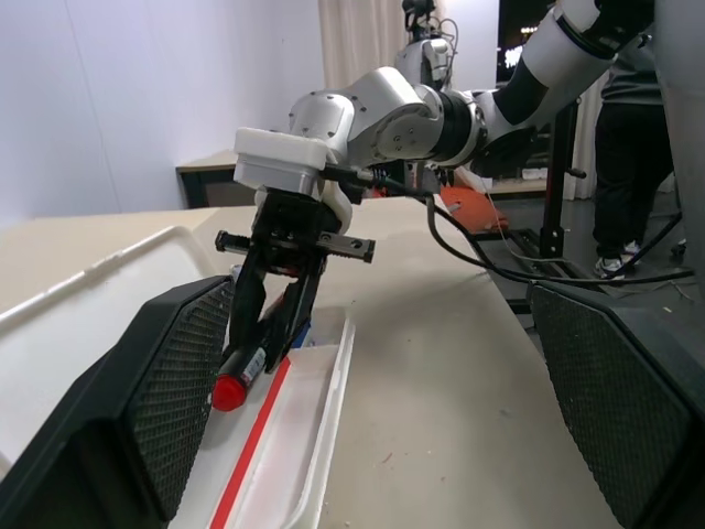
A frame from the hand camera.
Operator: From this vantage point, how far off is the point at <142, 317>?
(A) 38.1 cm
(B) 7.3 cm
(C) 21.9 cm
(D) 12.6 cm
Robot: (B)
Operator: The point at <357, 390> vs the point at <465, 447>: how much deeper into the scene is the first?
(A) 10.3 cm
(B) 5.0 cm
Robot: (B)
Operator: From where this photo was taken, how far away is the point at <378, 499>?
(A) 2.0 cm
(B) 9.0 cm
(C) 4.3 cm
(D) 19.2 cm
Robot: (D)
Operator: Identify whichever of the point at <456, 282> and the point at <630, 477> lies farther from the camera.
(A) the point at <456, 282>
(B) the point at <630, 477>
Robot: (A)
Operator: camera to the point at <370, 258> distance pls
(A) 26.1 cm
(B) 14.5 cm
(C) 47.2 cm
Robot: (A)
Operator: Can you estimate how far the point at <142, 317> is from the point at <370, 258>?
(A) 19.5 cm
(B) 13.2 cm
Robot: (A)
